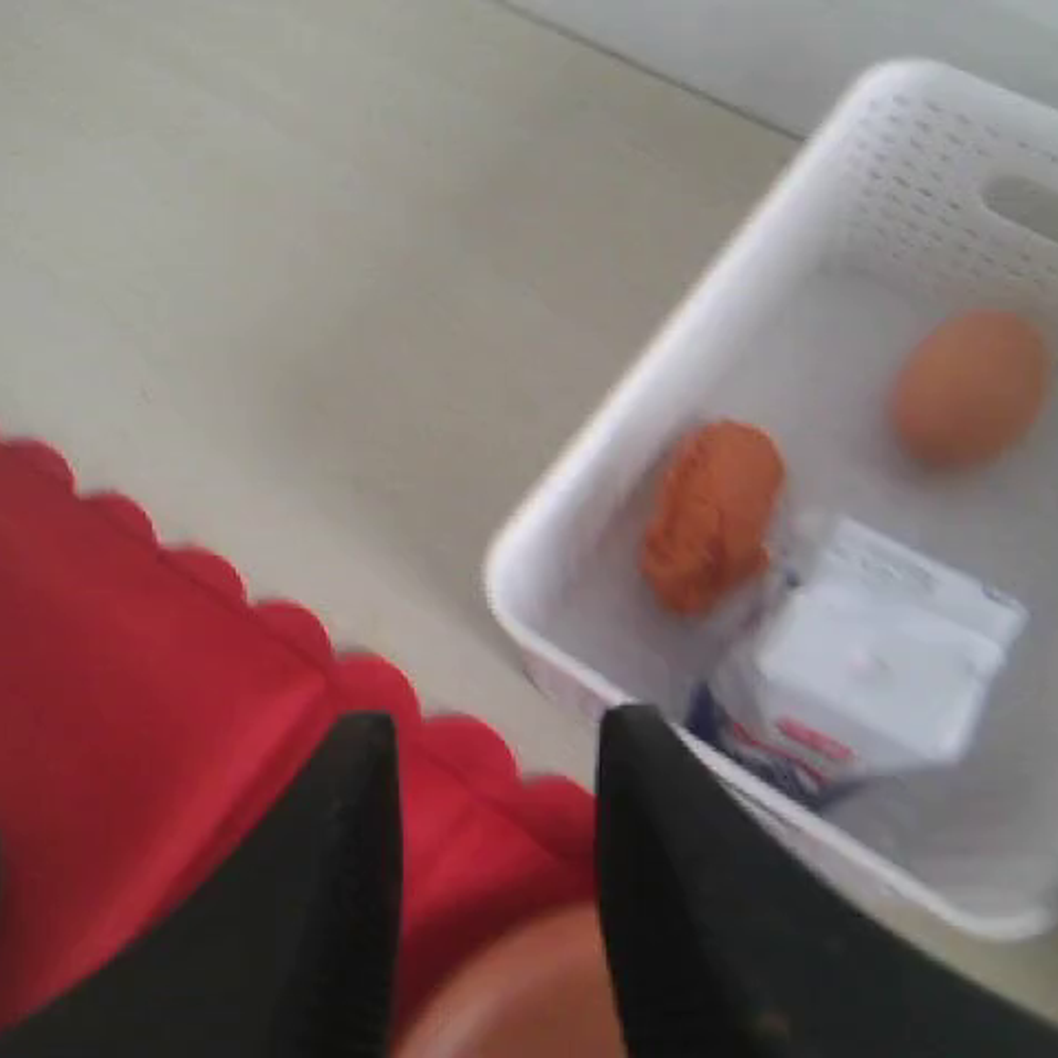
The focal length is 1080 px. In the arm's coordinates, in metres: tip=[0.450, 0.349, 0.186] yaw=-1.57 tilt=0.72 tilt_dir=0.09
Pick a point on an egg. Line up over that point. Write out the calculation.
Egg: at (973, 386)
Going straight down, the gripper lands at: (526, 858)
Gap right in the picture ≈ 0.140 m
Gap up in the picture ≈ 0.141 m
Picture right, in the arm's axes = (cos(yaw), sin(yaw)) = (cos(-1.57), sin(-1.57)) = (0.001, -1.000)
Picture up, in the arm's axes = (-sin(yaw), cos(yaw)) = (1.000, 0.001)
Move = gap right * picture right + gap up * picture up = 0.140 * (0.001, -1.000) + 0.141 * (1.000, 0.001) = (0.141, -0.140) m
Goal = tip + move = (0.450, 0.349) + (0.141, -0.140) = (0.591, 0.209) m
Distance to move = sqrt(0.141^2 + (-0.140)^2) = 0.199 m
Lined up already (within 0.02 m)? 0.199 >= 0.02, so no
